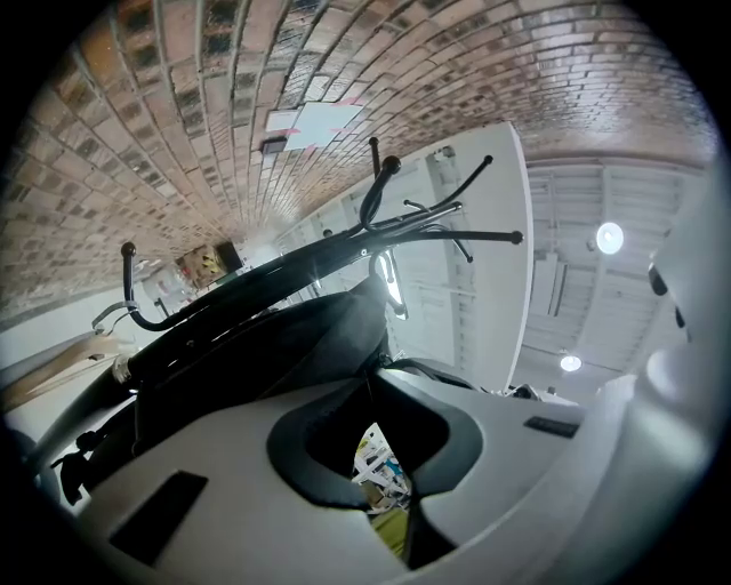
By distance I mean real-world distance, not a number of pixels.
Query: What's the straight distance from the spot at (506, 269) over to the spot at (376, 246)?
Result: 142 cm
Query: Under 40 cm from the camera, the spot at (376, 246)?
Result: Yes
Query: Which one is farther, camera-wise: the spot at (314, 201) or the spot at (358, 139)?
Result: The spot at (314, 201)
